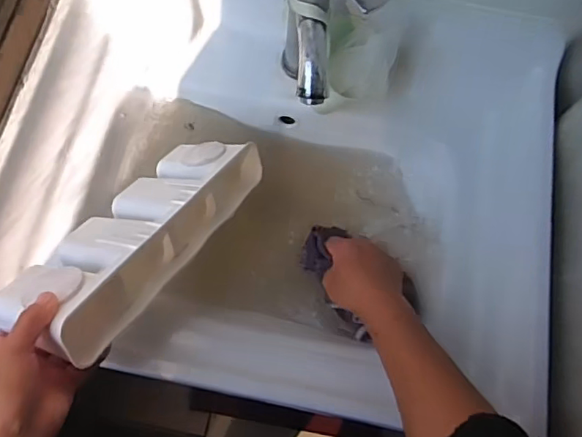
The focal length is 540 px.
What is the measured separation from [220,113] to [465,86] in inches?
12.26

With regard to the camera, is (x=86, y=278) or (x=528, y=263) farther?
(x=528, y=263)

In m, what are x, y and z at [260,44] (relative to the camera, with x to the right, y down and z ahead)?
(-0.039, -0.221, 0.676)

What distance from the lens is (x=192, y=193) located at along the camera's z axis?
536 millimetres

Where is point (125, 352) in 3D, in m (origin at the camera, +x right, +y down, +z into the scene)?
(-0.164, 0.133, 0.530)

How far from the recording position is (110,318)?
46.3 centimetres

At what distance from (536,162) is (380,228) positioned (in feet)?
0.63

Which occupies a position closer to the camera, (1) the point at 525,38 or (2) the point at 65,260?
(2) the point at 65,260

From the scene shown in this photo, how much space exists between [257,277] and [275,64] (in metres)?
0.27

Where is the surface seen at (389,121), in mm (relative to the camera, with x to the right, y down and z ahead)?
(124, -122, 677)

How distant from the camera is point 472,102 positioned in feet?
2.20

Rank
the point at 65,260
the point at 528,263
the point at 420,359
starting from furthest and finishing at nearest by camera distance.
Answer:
the point at 528,263
the point at 65,260
the point at 420,359

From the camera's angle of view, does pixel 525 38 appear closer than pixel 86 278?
No

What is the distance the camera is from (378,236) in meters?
0.66

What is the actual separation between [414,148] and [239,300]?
282 millimetres

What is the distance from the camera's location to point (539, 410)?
526mm

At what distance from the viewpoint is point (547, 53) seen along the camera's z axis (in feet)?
2.15

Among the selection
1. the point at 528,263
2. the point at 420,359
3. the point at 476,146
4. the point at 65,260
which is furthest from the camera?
the point at 476,146

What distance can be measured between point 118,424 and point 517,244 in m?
0.95

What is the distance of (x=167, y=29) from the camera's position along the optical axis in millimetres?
674

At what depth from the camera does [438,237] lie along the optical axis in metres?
0.63

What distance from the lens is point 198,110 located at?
68.5 centimetres

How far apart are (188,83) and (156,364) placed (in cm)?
35.0
